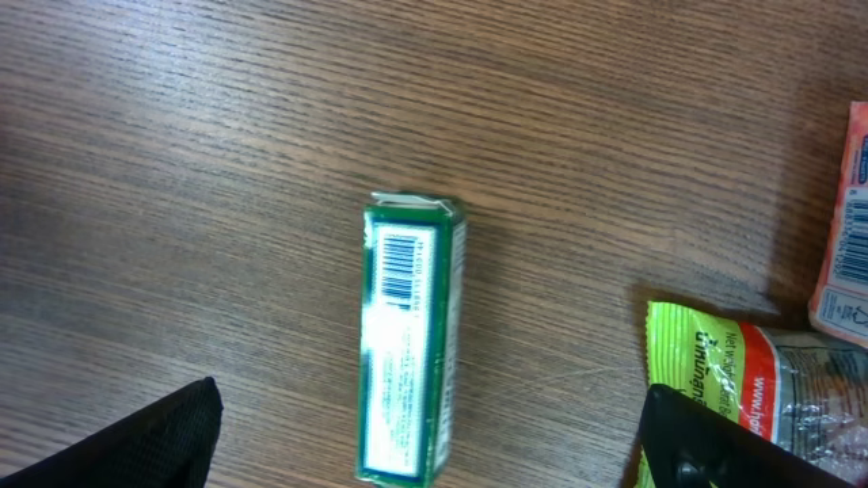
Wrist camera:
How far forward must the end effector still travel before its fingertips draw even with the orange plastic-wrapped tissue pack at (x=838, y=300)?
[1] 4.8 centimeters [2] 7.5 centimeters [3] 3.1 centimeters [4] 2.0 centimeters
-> 1
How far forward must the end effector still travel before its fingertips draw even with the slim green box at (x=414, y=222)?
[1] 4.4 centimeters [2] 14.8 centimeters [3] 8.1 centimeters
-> 1
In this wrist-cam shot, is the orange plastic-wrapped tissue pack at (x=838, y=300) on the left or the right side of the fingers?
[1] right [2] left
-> 1
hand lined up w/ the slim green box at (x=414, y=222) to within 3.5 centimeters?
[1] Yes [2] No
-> 1
